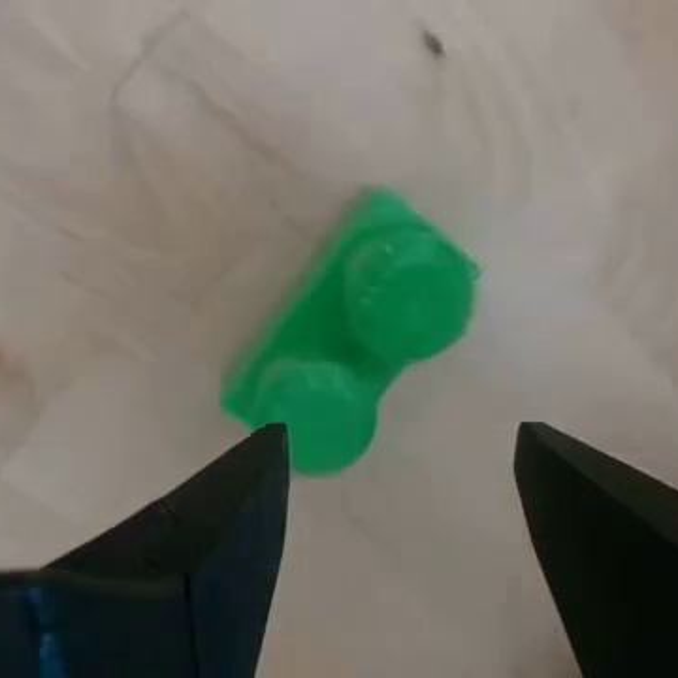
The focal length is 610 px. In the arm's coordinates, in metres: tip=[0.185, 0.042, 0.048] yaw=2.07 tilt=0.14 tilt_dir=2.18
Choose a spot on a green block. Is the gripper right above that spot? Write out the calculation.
Green block: pixel (381, 302)
Spot straight below the gripper: (363, 361)
Offset right in the picture ≈ 0.001 m
Offset up in the picture ≈ 0.019 m
Picture right, in the arm's axes = (cos(yaw), sin(yaw)) = (cos(2.07), sin(2.07)) = (-0.479, 0.878)
Picture up, in the arm's axes = (-sin(yaw), cos(yaw)) = (-0.878, -0.479)
Move = offset right × picture right + offset up × picture up = 0.001 × (-0.479, 0.878) + 0.019 × (-0.878, -0.479) = (-0.017, -0.008) m
New position = tip + move = (0.185, 0.042) + (-0.017, -0.008) = (0.168, 0.034) m
Distance to move = √((-0.017)² + (-0.008)²) = 0.019 m
Lined up (within 0.02 m)? 0.019 < 0.02, so yes
